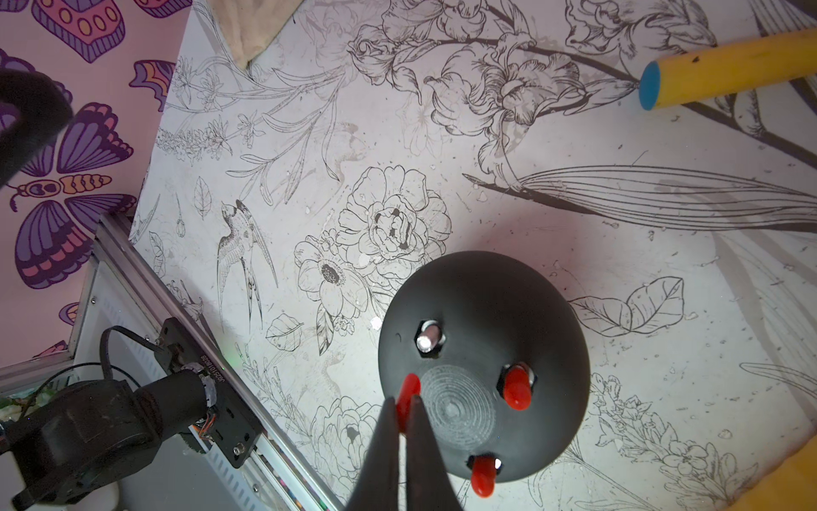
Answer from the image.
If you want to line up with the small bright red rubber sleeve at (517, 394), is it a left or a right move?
right
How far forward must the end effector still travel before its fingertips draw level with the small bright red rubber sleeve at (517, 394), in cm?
1.2
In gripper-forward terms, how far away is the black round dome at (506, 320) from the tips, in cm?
3.9
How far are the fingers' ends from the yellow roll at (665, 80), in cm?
21.4
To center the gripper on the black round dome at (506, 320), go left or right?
right
